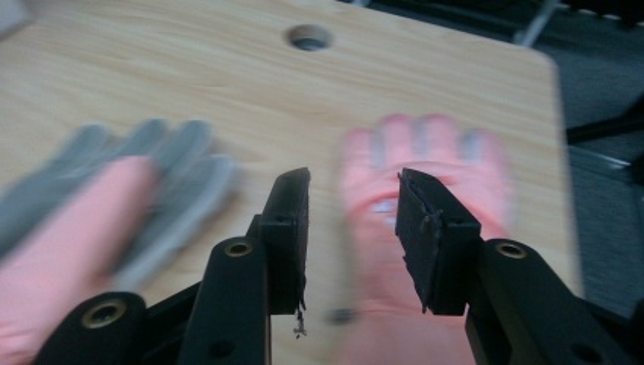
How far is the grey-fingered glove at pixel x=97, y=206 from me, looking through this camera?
16.2cm.

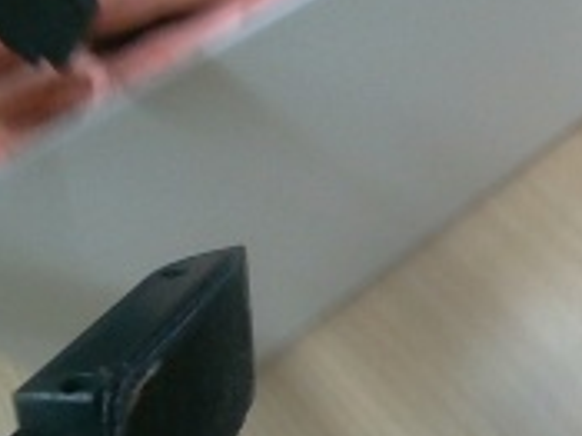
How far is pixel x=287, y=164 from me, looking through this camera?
24.7cm.

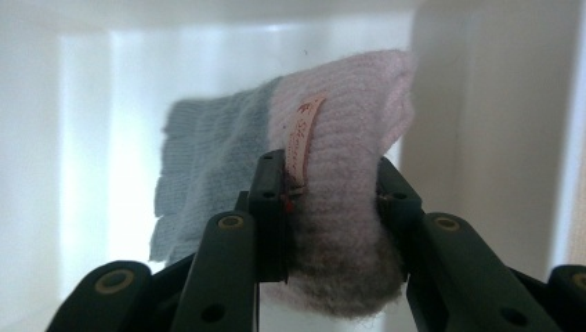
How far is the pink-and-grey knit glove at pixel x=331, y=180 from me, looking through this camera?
8.7cm.

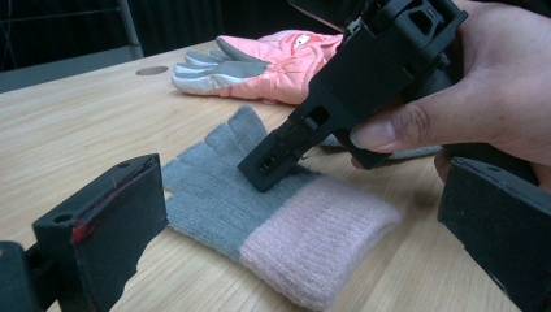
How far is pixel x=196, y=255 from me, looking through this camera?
15.7cm.

